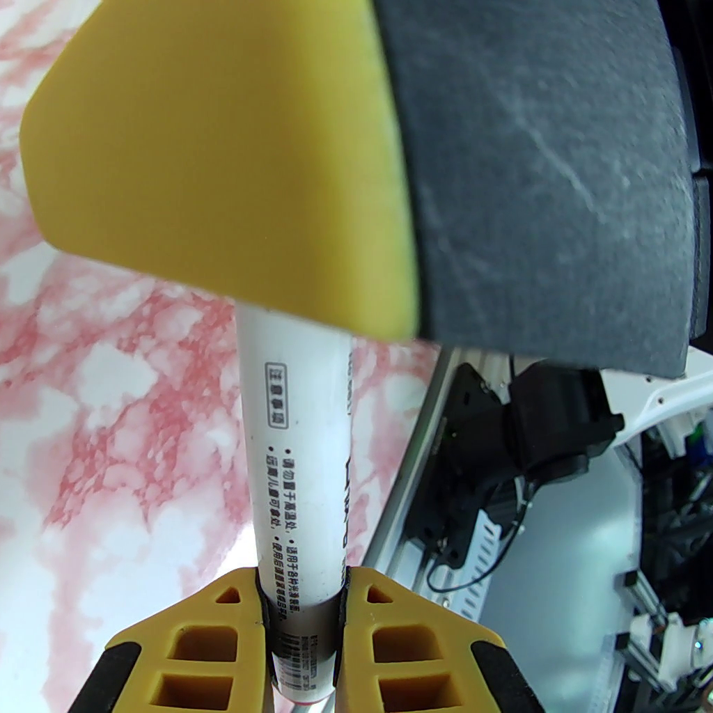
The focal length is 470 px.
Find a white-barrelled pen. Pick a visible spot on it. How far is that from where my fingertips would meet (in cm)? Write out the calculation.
Where the fingertips would meet: pixel (277, 575), depth ≈ 9.2 cm
White-barrelled pen: pixel (296, 432), depth ≈ 6.2 cm
Ahead = object depth - fingertip depth = 6.2 - 9.2 = -3.0 cm
Right of the fingertips ≈ 0.4 cm
Down from the fingertips ≈ -3.6 cm
Total distance = √(ahead² + right² + down²) = √((-3.0)² + 0.4² + (-3.6)²) = 4.7 cm
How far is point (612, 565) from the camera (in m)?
0.527
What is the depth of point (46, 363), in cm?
23.0
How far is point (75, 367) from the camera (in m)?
0.240
